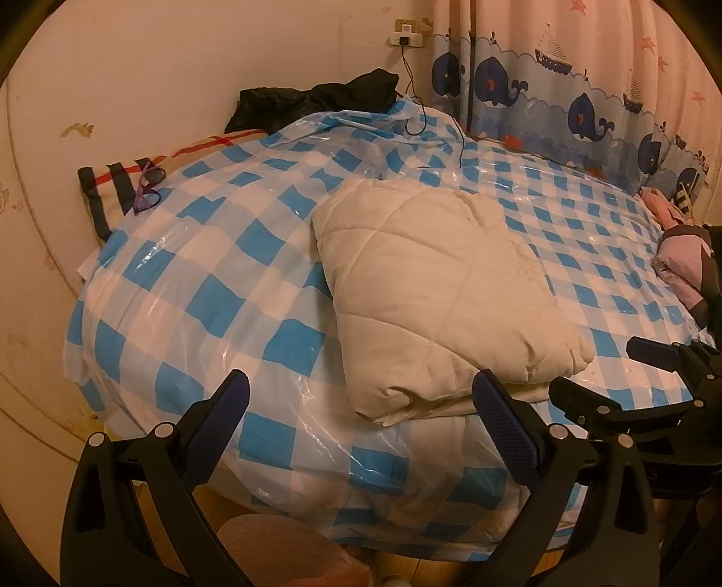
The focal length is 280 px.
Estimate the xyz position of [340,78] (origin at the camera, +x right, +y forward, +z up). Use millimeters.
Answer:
(-82, 1040, 1030)

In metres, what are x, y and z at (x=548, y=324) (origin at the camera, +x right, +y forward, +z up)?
(0.190, 0.229, -0.030)

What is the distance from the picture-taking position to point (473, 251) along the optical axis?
0.852 feet

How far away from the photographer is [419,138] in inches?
28.06

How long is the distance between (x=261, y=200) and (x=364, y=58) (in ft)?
3.696

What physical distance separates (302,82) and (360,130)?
1.514 ft

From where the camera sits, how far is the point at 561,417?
0.232 metres

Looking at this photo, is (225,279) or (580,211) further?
(580,211)

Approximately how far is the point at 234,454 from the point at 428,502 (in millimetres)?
201

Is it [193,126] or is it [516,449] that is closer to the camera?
[516,449]

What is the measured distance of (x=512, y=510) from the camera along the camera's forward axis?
0.627ft

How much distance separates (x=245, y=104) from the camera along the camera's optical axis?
56.3 centimetres

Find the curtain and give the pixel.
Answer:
(564, 86)

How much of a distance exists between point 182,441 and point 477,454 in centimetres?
25.4

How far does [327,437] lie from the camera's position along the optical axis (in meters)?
0.232

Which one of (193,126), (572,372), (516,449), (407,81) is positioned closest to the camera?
(516,449)

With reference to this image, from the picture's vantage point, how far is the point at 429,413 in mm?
238

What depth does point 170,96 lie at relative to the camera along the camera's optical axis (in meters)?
0.363
